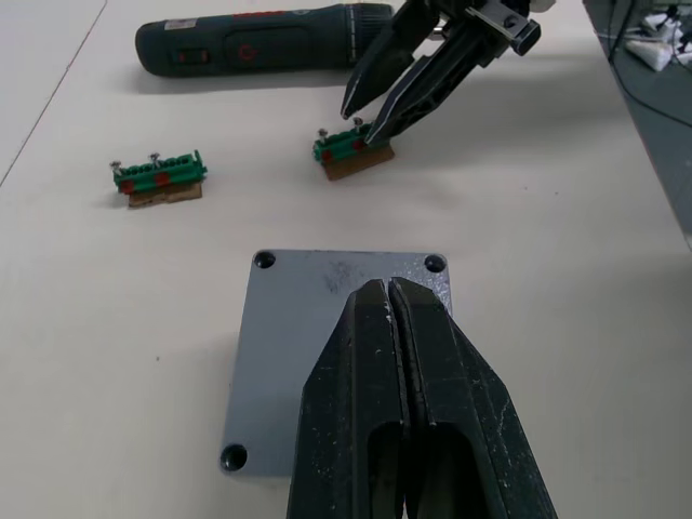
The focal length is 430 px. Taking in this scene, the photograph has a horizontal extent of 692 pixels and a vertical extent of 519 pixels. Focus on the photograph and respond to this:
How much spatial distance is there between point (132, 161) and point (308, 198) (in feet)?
0.378

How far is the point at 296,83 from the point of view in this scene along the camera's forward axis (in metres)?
0.293

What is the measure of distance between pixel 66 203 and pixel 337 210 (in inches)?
6.20

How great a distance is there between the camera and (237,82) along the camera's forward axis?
29.7 cm

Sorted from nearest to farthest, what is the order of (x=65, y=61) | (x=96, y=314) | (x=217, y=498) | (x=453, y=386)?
1. (x=453, y=386)
2. (x=217, y=498)
3. (x=96, y=314)
4. (x=65, y=61)

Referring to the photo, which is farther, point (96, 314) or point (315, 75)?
point (315, 75)

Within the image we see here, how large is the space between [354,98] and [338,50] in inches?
2.19

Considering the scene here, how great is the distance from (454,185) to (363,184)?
0.169 feet

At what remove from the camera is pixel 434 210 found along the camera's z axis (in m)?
0.233

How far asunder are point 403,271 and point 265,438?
0.068 meters

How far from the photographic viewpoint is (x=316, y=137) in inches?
10.43

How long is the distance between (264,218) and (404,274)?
114 mm

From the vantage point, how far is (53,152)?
267mm

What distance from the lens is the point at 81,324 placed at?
0.659 feet

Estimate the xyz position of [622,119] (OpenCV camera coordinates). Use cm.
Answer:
(18.1, -9.0, 27.5)

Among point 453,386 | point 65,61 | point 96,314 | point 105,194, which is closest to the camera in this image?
point 453,386

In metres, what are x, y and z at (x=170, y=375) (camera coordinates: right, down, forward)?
(-0.077, 0.052, 0.186)

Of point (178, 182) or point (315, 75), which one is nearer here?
point (178, 182)

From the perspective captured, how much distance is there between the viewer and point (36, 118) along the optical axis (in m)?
0.285

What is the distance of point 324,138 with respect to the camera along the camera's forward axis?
0.246m

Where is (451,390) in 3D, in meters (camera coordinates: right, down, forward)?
(0.015, 0.019, 0.061)

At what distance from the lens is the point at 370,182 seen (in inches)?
9.66

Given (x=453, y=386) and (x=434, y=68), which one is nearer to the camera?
(x=453, y=386)
